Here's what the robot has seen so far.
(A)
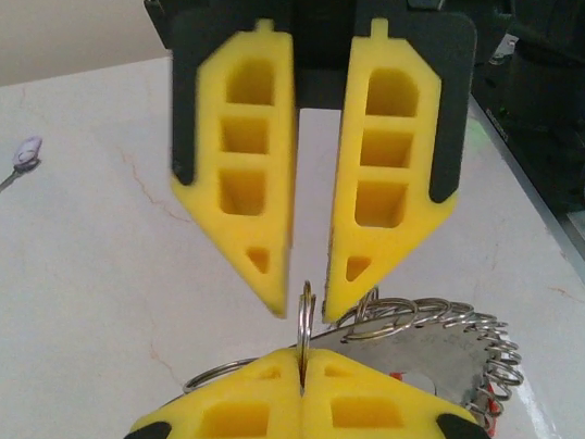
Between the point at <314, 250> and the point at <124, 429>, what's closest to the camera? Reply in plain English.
The point at <124, 429>.

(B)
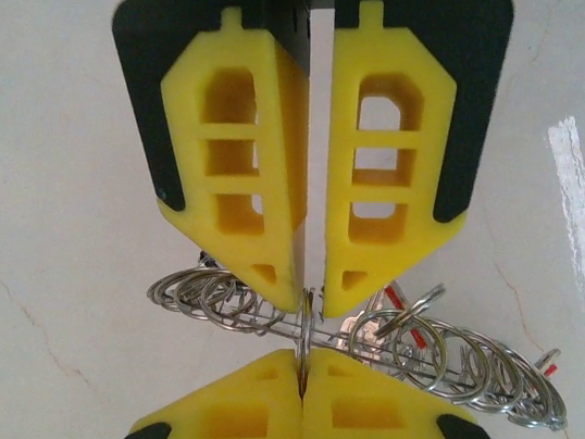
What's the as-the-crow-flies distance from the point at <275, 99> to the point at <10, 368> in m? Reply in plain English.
That's roughly 0.319 m.

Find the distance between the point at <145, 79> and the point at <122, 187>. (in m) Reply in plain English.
I get 0.250 m.

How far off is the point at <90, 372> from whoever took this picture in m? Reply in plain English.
It's 0.278 m away.

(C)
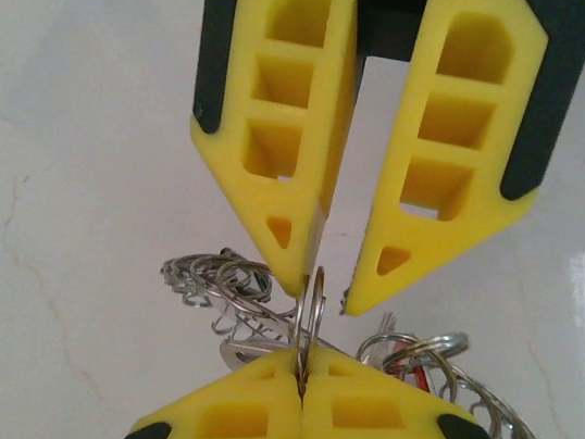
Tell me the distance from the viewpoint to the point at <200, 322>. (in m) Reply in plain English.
The camera is 0.277 m from the point at <200, 322>.

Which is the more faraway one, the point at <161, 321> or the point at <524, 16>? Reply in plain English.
The point at <161, 321> sits farther back.

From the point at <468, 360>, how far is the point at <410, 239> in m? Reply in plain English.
Approximately 0.189 m.

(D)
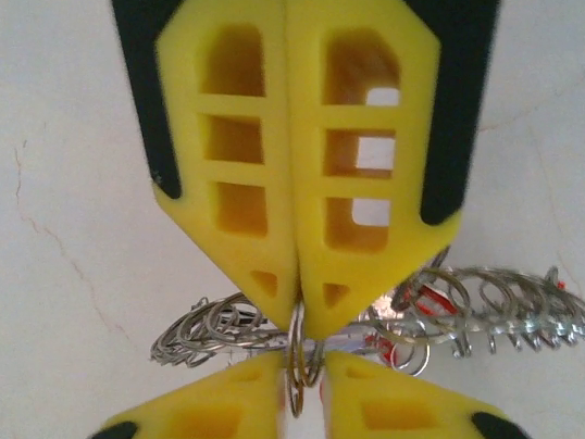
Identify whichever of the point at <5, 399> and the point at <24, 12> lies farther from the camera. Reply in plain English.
The point at <24, 12> is the farther one.

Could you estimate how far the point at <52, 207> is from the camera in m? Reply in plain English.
Close to 0.336 m.

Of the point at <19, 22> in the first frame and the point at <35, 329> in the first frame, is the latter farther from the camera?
No.

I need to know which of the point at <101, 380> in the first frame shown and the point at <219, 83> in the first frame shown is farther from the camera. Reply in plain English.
The point at <101, 380> in the first frame shown is more distant.

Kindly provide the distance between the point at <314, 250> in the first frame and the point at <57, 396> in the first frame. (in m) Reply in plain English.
Just about 0.184 m.

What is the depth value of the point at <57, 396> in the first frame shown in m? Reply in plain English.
0.257 m or so.

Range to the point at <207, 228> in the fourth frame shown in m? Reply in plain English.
Around 0.076 m.

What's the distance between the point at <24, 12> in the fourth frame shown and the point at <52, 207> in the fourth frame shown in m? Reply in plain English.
Somewhere around 0.216 m.

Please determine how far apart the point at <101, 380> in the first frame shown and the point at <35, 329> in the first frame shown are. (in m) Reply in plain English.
About 0.072 m.

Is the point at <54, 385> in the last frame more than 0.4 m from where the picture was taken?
No.

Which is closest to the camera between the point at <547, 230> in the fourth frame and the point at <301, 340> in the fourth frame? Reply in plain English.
The point at <301, 340> in the fourth frame, by the look of it.

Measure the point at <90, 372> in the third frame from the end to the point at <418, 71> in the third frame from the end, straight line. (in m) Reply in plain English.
Around 0.288 m, point to point.

